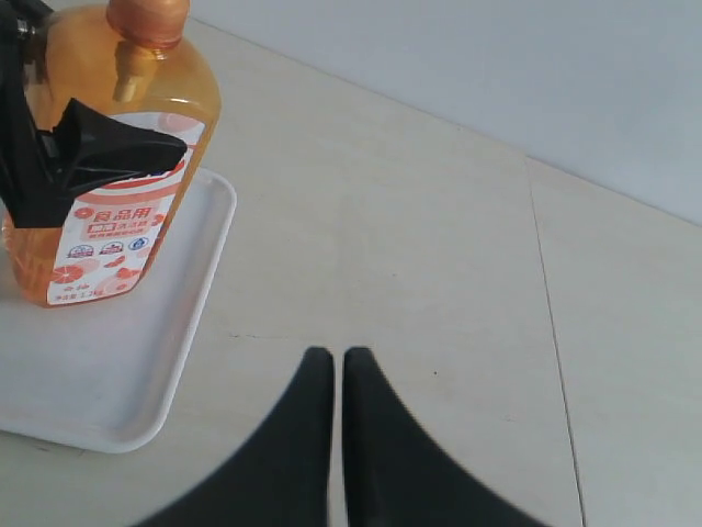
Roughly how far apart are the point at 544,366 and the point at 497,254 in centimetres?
13.4

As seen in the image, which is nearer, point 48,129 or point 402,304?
point 48,129

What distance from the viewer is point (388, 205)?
594 millimetres

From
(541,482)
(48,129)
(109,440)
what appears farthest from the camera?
(541,482)

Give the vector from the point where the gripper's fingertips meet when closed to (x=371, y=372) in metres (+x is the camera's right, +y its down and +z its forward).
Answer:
(0.005, -0.007, -0.017)

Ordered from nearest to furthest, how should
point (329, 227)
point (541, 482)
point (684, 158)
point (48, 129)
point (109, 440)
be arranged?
1. point (48, 129)
2. point (109, 440)
3. point (541, 482)
4. point (329, 227)
5. point (684, 158)

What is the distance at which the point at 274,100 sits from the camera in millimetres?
626

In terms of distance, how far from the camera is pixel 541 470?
47.0 centimetres

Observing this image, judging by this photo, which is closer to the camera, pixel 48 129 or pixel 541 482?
pixel 48 129

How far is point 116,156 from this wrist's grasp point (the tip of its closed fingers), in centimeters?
19.9

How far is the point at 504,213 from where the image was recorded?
2.177ft

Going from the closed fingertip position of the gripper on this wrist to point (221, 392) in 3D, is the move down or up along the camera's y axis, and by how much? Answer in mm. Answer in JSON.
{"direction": "down", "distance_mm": 81}

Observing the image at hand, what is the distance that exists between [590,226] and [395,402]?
699 mm

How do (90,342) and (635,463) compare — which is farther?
(635,463)

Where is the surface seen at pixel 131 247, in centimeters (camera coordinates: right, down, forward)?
(-14.3, 0.4, 35.8)

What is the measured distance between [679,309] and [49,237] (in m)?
0.696

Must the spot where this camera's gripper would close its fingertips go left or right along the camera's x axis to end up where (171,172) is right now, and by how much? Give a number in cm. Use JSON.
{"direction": "left", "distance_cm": 10.2}

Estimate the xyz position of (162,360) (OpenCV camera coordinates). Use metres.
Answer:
(-0.137, 0.089, 0.403)

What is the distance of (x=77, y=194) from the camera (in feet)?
0.885

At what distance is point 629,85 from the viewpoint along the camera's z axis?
2.173ft

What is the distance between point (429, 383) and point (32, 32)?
1.261 feet

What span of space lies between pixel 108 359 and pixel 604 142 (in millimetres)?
657

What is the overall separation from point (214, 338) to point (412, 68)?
1.400 ft

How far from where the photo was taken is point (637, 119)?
699mm

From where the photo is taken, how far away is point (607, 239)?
712 mm

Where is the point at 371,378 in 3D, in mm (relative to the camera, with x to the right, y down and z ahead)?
(4, 25, 100)

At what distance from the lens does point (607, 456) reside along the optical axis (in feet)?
1.658
